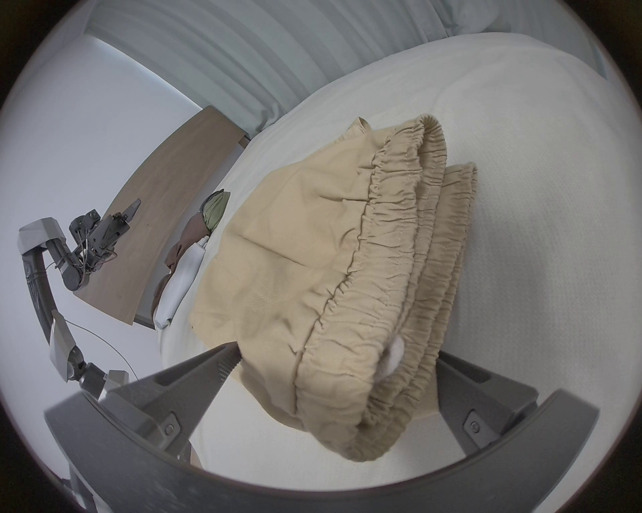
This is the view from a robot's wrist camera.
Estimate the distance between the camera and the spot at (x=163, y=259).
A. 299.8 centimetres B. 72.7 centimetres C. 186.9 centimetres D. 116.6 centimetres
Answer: B.
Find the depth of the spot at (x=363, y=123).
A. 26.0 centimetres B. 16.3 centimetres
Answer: B.
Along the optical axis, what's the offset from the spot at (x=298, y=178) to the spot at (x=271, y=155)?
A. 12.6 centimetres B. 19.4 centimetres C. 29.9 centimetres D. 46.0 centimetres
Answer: C.
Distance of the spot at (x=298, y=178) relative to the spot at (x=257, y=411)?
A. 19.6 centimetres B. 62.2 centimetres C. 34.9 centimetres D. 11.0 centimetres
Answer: A.
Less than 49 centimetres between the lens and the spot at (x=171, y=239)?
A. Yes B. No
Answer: B.
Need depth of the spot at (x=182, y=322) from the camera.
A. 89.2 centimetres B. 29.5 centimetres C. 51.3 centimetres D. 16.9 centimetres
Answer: B.
